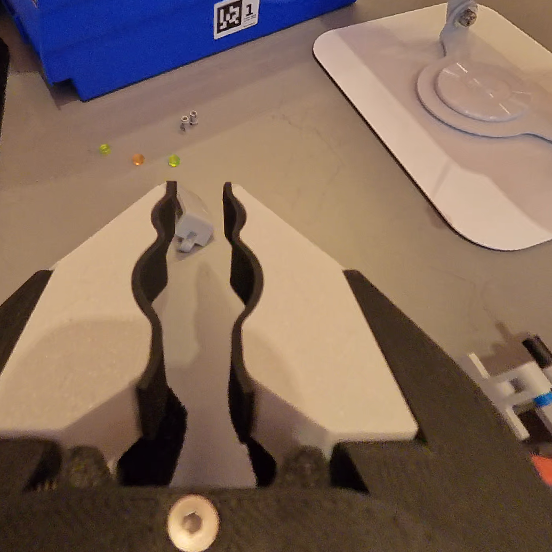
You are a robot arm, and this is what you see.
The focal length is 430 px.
Tell me how far into the scene the surface at (447, 258) sits, measured from the camera. (in metres) Round it.
Answer: 0.27 meters
I'd like the distance from the camera to the surface at (72, 345). (in metres) Round it.
Answer: 0.07 meters
What is the distance between the camera and the surface at (123, 23) (metres)? Round it.
Answer: 0.26 meters
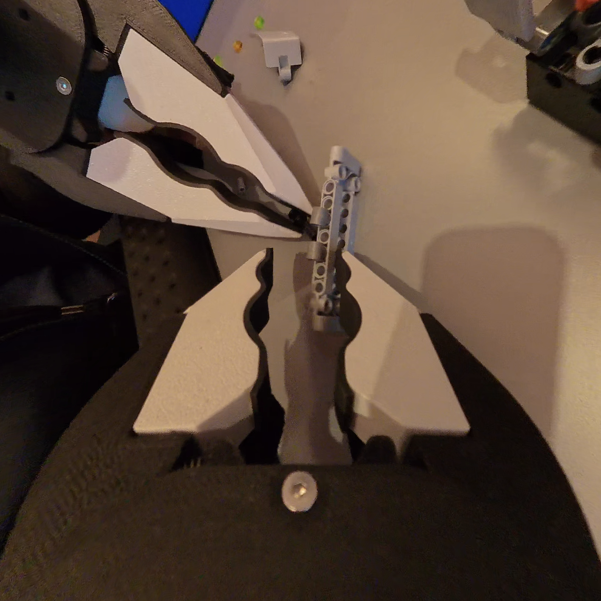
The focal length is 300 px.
Tell me how far into the scene the surface at (56, 243) sits, measured from the camera. (in metres) Round it.
Answer: 0.27 meters
I'd like the distance from the camera to the surface at (116, 148). (in metres) Round it.
Answer: 0.13 meters
What is the distance between the camera and the surface at (171, 298) (metres)? Round it.
Answer: 0.23 meters
